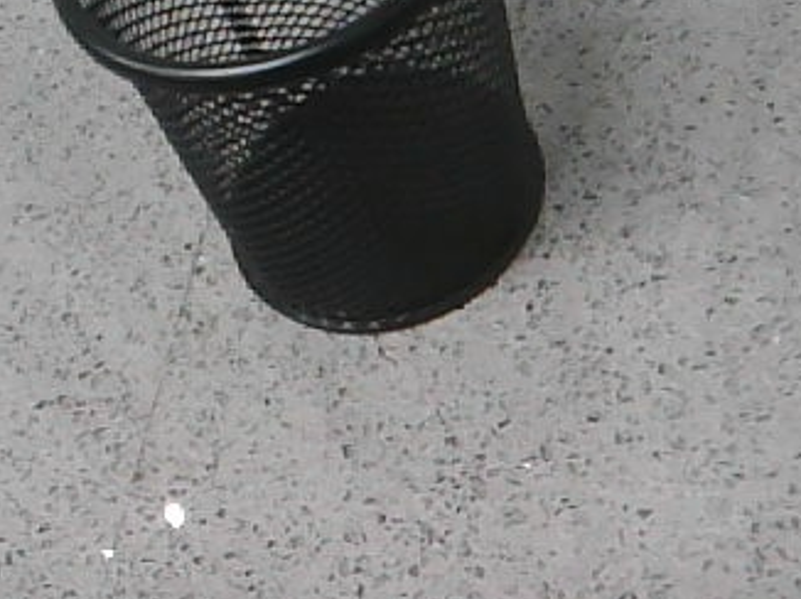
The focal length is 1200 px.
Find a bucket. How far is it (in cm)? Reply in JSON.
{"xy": [298, 74], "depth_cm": 20.7}
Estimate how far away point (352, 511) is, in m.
0.270
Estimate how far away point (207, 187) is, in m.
0.260
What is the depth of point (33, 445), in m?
0.300
